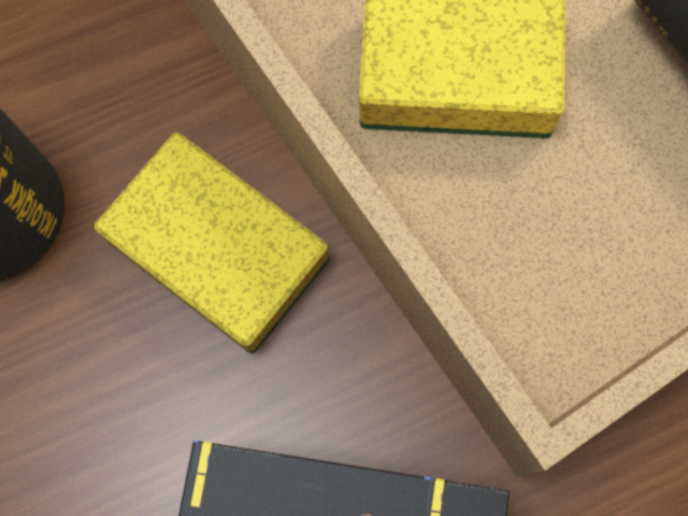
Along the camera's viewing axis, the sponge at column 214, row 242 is 0.45 metres out.
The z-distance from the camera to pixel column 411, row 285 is 0.40 metres.
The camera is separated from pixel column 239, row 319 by 0.44 metres.
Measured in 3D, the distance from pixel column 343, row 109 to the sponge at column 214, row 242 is 0.09 metres.
